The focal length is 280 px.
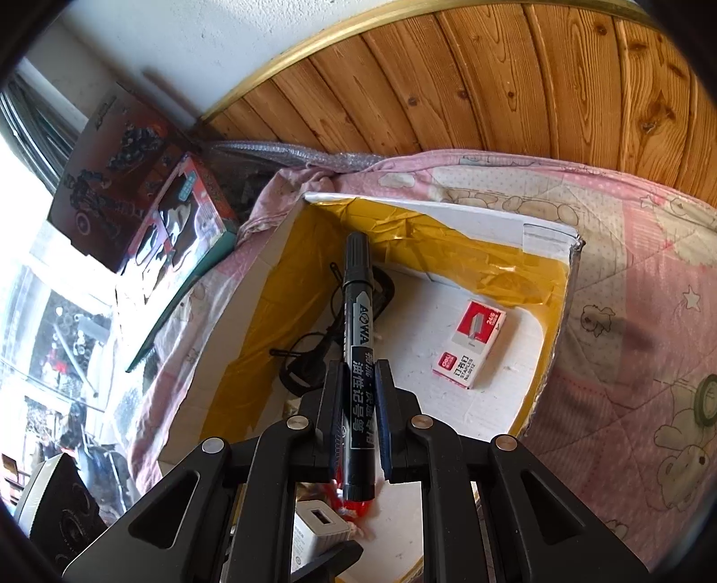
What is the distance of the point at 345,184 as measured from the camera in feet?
1.408

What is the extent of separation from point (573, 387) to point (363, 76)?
0.401 metres

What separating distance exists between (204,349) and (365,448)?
0.175 metres

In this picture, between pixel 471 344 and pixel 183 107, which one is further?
pixel 183 107

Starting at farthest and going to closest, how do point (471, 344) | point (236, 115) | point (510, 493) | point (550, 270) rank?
point (236, 115) > point (471, 344) > point (550, 270) > point (510, 493)

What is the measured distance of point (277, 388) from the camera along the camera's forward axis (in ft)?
0.912

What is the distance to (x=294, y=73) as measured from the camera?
294mm

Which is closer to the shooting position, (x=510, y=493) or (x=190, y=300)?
(x=510, y=493)

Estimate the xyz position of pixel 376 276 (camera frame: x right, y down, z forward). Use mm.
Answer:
(21, -20, 270)

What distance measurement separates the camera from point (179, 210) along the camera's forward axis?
1.554 feet

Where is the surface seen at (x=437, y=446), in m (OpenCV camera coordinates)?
(0.024, 0.043, 0.069)

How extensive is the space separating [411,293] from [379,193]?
17.8 cm

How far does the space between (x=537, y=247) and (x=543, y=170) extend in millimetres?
199

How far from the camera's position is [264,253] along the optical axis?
9.05 inches

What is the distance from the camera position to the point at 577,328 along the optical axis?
0.582 feet

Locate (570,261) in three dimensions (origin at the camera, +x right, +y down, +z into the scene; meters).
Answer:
(0.102, -0.017, 0.101)

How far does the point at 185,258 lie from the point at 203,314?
0.115 metres

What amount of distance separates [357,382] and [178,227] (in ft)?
1.781

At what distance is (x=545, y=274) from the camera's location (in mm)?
143

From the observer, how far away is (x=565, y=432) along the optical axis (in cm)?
14.8

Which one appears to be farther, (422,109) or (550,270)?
(422,109)

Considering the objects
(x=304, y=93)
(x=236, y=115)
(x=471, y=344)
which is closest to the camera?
(x=471, y=344)

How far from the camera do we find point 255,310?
0.238 metres
